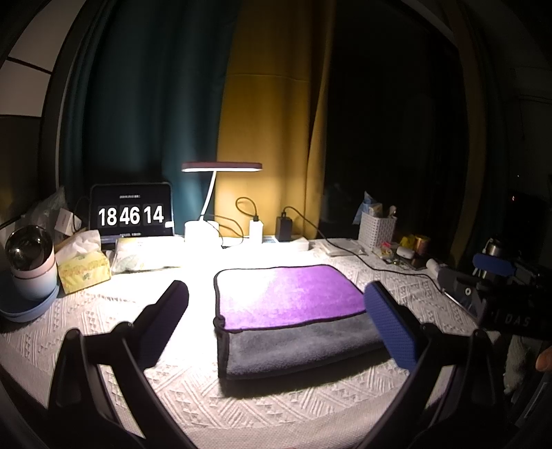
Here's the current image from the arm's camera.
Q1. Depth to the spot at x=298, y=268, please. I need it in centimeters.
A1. 51.0 centimeters

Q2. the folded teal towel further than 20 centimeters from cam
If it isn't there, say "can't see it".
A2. can't see it

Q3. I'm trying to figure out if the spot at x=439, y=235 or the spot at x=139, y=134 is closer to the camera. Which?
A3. the spot at x=139, y=134

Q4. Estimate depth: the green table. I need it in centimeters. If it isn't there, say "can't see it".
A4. can't see it

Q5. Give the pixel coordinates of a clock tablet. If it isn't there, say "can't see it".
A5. x=131, y=214

